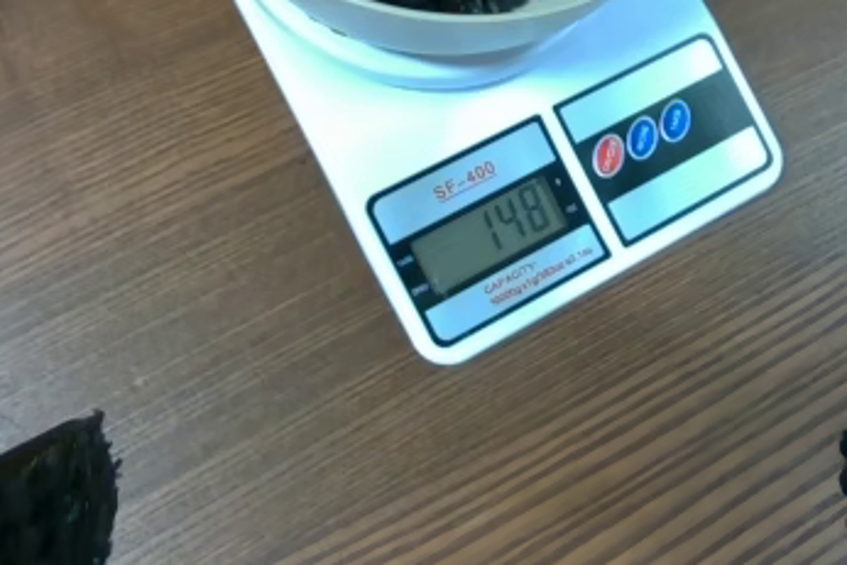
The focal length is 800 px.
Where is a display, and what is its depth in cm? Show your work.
Pixel: (517, 218)
Edge pixels: (425, 270), (553, 199)
Size in pixels = sqrt((553 - 425)^2 + (270 - 199)^2) = 146 px
Real size ≈ 5.0 cm
Depth = focal length * real size / size in pixels = 800 * 5.0 / 146 = 27.4 cm
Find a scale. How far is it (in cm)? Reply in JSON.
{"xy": [529, 165], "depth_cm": 27.5}
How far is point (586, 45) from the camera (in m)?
0.28
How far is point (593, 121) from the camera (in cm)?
28.1
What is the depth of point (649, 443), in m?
0.28
